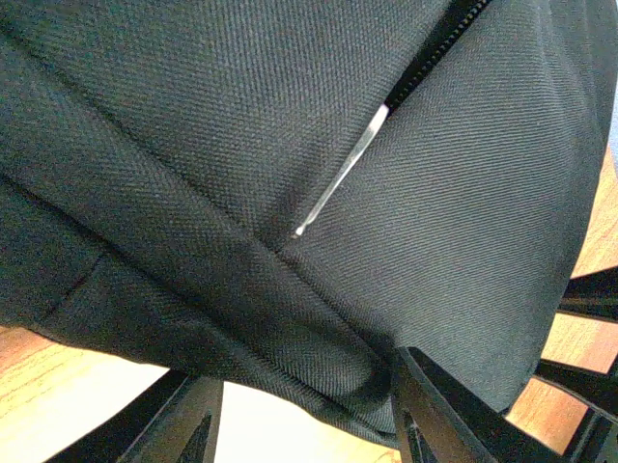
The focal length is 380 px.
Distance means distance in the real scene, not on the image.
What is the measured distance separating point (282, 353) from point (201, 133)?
0.05m

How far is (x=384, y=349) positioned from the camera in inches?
3.94

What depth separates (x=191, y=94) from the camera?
0.221ft

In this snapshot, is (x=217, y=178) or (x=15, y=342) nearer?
(x=217, y=178)

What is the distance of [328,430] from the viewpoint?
0.18 meters

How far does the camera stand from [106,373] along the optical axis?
0.415 ft

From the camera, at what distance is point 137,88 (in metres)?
0.07

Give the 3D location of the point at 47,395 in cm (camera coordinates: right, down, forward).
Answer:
(-8.1, 5.1, 11.7)

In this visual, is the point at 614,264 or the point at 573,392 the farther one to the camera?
the point at 614,264

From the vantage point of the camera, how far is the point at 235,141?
71 millimetres

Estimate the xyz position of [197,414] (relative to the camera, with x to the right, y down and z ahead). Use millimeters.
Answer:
(-21, 35, 74)

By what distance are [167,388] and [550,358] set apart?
12.46 inches

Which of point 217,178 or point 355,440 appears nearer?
point 217,178

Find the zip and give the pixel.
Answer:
[430, 63]

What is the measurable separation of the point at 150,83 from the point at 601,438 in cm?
43.3

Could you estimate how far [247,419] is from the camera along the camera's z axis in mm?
154

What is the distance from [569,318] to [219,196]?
0.34 metres

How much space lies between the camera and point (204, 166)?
0.07 m
